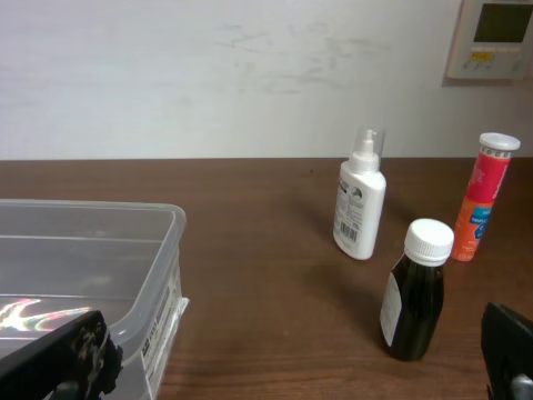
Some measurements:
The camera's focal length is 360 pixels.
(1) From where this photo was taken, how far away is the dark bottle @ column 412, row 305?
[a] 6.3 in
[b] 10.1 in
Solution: [b]
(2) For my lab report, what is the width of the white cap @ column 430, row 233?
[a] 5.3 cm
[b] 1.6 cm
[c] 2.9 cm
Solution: [c]
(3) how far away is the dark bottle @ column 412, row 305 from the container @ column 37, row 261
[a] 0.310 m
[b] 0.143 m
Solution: [a]
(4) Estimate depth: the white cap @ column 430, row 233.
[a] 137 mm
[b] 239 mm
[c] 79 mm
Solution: [b]
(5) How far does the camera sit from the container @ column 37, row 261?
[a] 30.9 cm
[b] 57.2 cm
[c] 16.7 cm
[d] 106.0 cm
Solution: [a]
